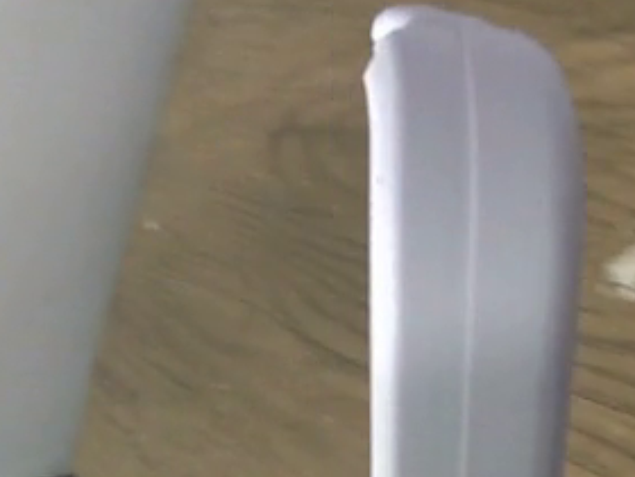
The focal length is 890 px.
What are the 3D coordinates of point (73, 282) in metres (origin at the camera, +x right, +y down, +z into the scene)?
(-0.202, 0.039, 0.774)

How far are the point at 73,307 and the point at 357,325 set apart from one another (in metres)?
0.42

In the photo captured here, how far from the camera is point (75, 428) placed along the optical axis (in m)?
0.72

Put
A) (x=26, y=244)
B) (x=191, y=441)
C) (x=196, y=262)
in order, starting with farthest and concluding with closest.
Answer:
(x=26, y=244) → (x=196, y=262) → (x=191, y=441)

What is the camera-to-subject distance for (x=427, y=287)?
4.7 centimetres

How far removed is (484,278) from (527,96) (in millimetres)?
11

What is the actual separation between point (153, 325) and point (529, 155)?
60.1 cm

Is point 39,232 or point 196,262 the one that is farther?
point 39,232

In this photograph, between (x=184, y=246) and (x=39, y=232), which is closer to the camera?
(x=184, y=246)

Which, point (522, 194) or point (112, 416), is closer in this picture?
point (522, 194)

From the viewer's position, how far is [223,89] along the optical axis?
2.022 ft

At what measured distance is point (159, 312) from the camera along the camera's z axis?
2.057 ft

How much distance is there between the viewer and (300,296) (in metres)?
0.47

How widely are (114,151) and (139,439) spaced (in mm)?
269

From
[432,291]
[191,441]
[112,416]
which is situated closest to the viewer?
[432,291]

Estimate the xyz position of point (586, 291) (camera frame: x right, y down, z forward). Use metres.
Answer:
(0.095, 0.019, 0.303)

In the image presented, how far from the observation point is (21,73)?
73.3 cm

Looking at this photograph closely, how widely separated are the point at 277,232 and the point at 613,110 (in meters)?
0.24

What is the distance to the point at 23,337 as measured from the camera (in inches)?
29.94

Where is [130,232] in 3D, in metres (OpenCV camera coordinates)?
(-0.142, -0.003, 0.713)

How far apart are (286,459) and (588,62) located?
0.24 metres

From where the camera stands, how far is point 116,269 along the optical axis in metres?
0.79

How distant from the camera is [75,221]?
2.522 ft
